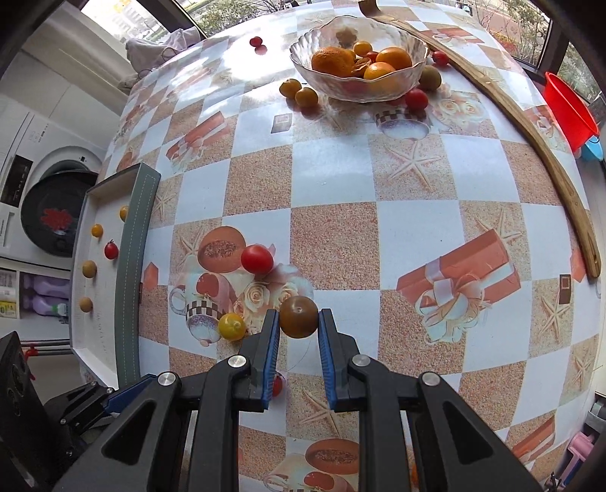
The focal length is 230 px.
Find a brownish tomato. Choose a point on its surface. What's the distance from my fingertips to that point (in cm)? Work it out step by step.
Where the fingertips would meet: at (299, 322), depth: about 12.9 cm
Brownish tomato: at (298, 317), depth: about 11.3 cm
Forward = object depth - fingertip depth = 11.3 - 12.9 = -1.6 cm
Right of the fingertips: about 0.0 cm
Down from the fingertips: about -0.7 cm
Total distance = sqrt(forward^2 + right^2 + down^2) = sqrt((-1.6)^2 + 0.0^2 + (-0.7)^2) = 1.7 cm
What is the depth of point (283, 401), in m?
0.160
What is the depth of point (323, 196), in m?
0.176
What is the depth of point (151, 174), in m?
0.234
